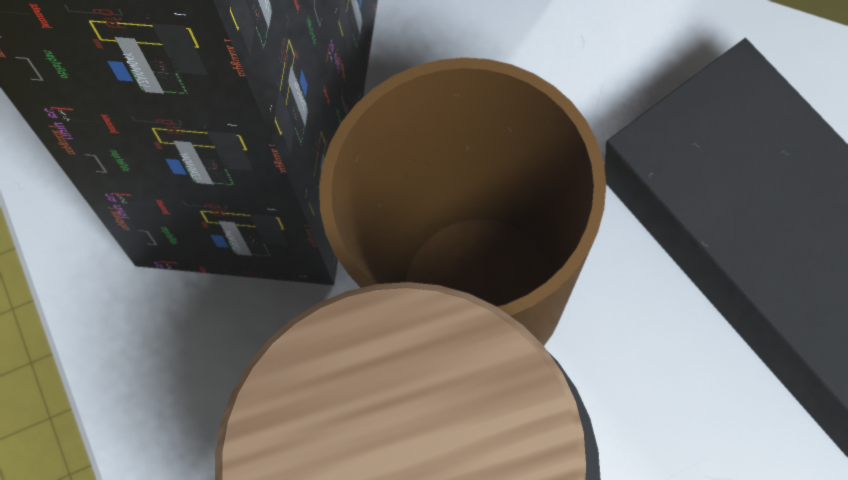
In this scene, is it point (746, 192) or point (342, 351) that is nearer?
point (342, 351)

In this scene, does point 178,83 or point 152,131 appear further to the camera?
point 152,131

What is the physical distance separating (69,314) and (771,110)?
0.213 m

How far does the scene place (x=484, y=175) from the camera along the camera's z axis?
1.523 feet

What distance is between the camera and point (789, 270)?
17.55 inches

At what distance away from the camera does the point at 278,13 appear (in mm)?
382

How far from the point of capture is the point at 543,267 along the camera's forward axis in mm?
481

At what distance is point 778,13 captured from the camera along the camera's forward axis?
507 mm

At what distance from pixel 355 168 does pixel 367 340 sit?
87 mm

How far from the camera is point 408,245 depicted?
0.478 m

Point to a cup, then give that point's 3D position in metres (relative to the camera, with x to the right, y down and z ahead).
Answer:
(467, 187), at (0.012, -0.015, 0.471)

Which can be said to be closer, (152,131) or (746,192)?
(152,131)

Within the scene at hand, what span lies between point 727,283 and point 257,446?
0.533 ft

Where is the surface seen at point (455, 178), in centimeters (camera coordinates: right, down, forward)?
(0.9, -1.7, 46.5)

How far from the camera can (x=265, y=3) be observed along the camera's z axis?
0.368 m

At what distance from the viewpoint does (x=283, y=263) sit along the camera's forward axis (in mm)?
474

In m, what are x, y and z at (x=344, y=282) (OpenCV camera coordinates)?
(-0.023, 0.013, 0.489)

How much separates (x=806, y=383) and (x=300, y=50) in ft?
0.535
